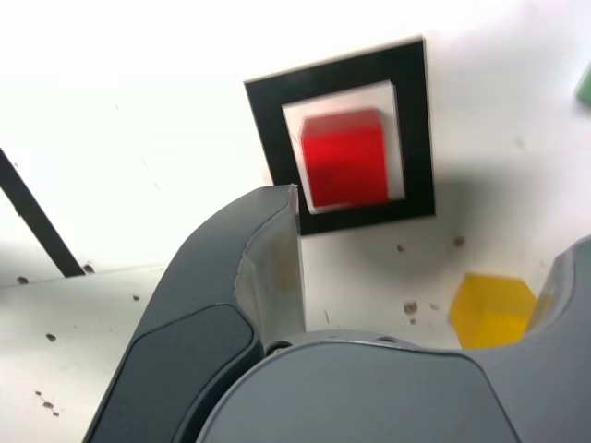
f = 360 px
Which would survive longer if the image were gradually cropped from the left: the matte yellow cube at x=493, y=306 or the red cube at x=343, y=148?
The matte yellow cube
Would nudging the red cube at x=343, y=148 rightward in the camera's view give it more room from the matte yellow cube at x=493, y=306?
No
